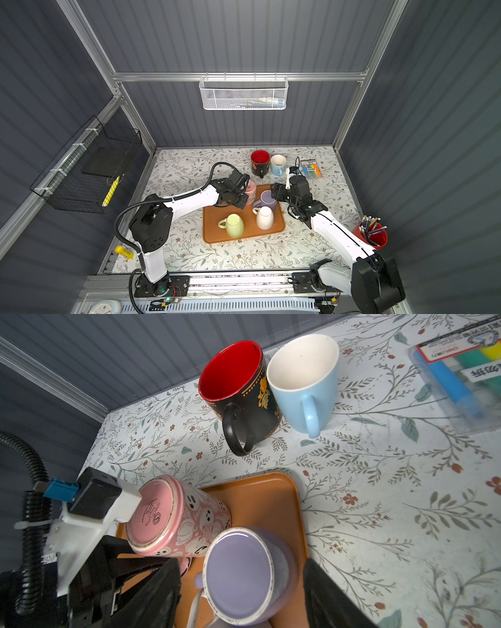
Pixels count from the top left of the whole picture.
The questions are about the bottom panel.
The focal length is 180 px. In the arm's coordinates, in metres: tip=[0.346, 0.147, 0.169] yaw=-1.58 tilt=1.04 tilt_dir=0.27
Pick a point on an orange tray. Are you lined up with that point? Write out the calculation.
Orange tray: pixel (258, 498)
Spot straight below the gripper: (274, 569)
Error right in the picture ~ -0.041 m
Error up in the picture ~ 0.092 m
Picture right, in the arm's axes = (cos(yaw), sin(yaw)) = (cos(-1.58), sin(-1.58)) = (-0.009, -1.000)
Picture up, in the arm's axes = (-sin(yaw), cos(yaw)) = (1.000, -0.009)
Move = error right * picture right + error up * picture up = -0.041 * (-0.009, -1.000) + 0.092 * (1.000, -0.009) = (0.092, 0.040) m
Goal = tip + move = (0.346, 0.147) + (0.092, 0.040) = (0.438, 0.187) m
Distance to move = sqrt(0.092**2 + 0.040**2) = 0.100 m
Lined up (within 0.02 m)? 0.100 >= 0.02, so no
